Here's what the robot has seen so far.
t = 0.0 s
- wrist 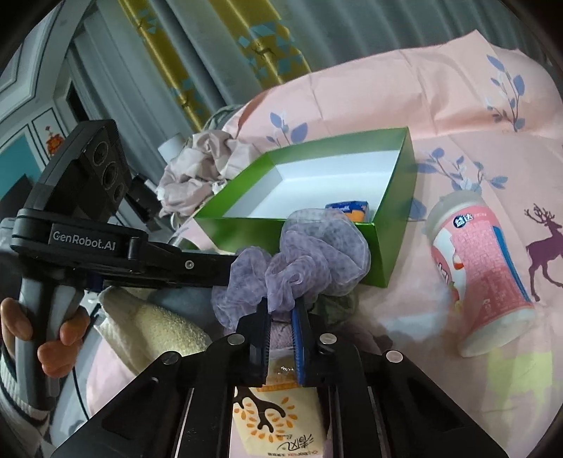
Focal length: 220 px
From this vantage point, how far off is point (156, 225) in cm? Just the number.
214.1
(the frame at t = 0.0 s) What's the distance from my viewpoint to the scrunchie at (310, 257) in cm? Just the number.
11.2
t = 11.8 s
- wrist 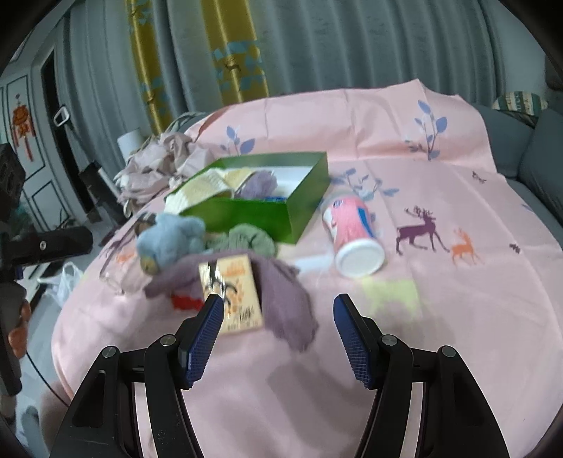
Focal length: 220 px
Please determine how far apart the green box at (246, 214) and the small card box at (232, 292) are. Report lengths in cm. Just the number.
13.3
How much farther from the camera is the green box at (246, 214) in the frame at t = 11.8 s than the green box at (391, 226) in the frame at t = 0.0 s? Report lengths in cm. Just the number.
14.8
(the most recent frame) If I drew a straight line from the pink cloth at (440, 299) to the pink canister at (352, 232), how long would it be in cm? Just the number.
12.6
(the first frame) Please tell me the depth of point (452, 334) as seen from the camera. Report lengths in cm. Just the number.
10.4
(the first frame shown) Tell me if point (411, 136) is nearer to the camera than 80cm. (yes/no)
yes
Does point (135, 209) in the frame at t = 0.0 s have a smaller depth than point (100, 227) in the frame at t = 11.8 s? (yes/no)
no
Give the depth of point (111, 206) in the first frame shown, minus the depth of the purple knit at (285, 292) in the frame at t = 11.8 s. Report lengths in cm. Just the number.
-6.2
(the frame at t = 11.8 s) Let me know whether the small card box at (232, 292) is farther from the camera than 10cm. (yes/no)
yes
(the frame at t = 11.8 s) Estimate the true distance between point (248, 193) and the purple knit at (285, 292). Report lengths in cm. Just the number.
21.4
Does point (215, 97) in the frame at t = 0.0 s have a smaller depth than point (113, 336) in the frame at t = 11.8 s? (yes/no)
no
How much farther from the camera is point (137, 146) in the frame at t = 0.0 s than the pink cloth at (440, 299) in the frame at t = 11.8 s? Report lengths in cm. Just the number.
105.5
